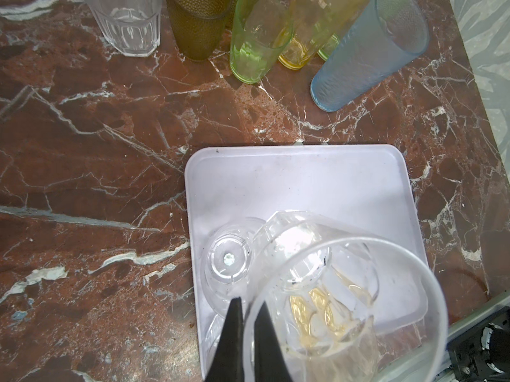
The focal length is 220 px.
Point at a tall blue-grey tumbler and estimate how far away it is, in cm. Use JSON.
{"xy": [386, 38], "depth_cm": 23.3}
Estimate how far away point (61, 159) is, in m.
0.235
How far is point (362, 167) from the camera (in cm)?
36.9
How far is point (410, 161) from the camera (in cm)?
41.6
